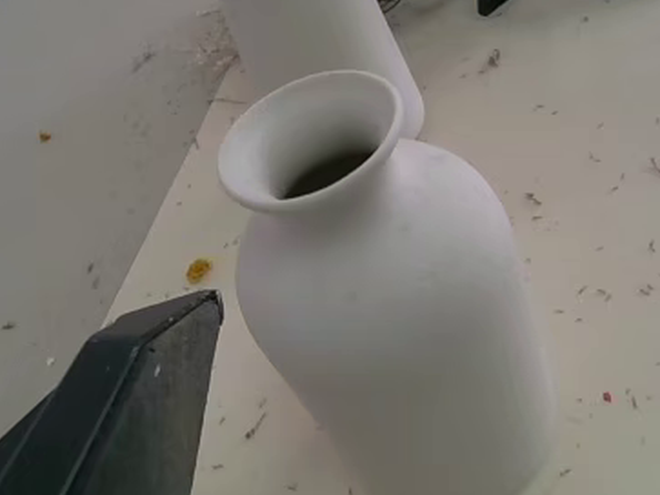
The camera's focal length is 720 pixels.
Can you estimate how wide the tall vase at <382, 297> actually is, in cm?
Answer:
~7.1 cm
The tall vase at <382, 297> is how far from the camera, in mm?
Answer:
~168 mm
